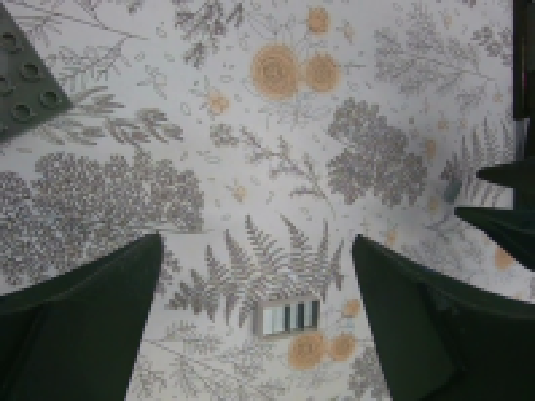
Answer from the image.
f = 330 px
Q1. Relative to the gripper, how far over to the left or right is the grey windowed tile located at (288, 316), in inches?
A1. 0.9 inches right

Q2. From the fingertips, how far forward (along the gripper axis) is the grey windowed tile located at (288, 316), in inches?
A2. 0.8 inches

